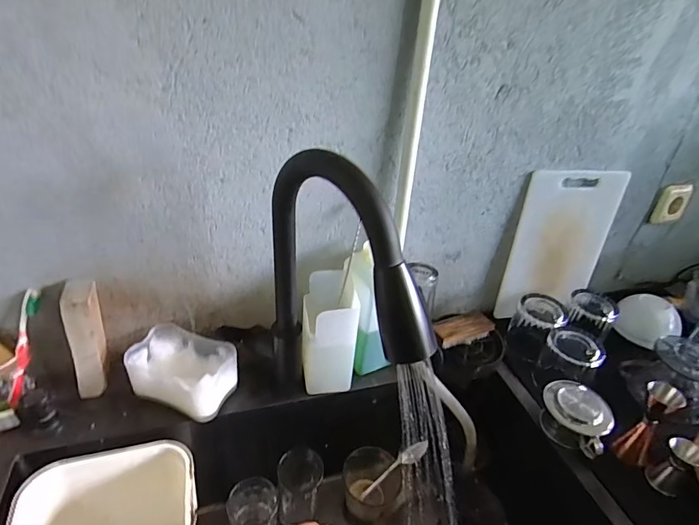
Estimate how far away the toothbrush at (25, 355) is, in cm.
56.3
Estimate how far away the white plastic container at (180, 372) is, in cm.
62.4
